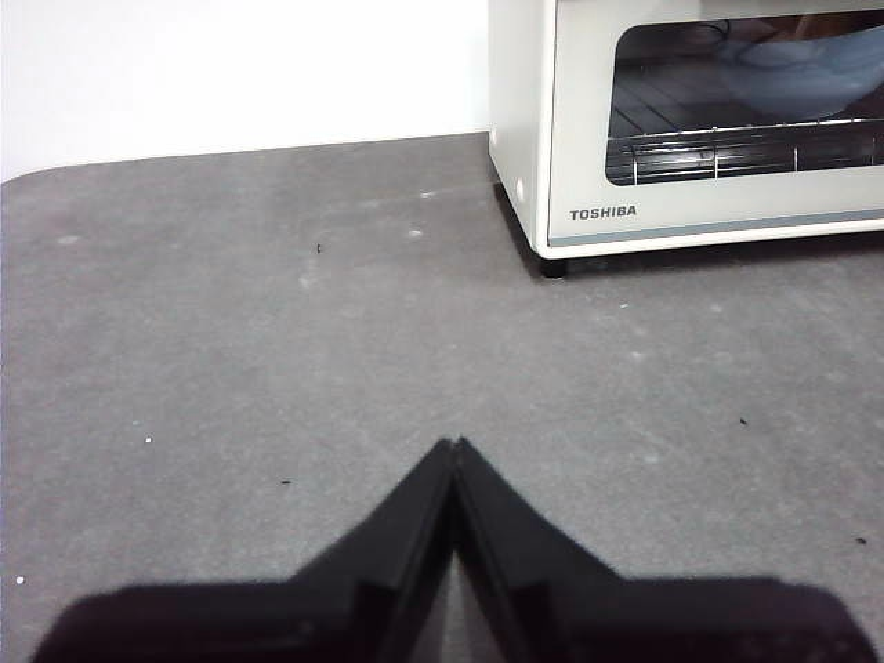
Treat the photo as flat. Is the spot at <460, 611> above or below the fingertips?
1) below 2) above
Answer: 1)
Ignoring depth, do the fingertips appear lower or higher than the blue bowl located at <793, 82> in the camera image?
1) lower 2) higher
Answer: 1)
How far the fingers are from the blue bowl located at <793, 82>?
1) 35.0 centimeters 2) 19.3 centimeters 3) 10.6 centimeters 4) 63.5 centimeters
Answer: 1)
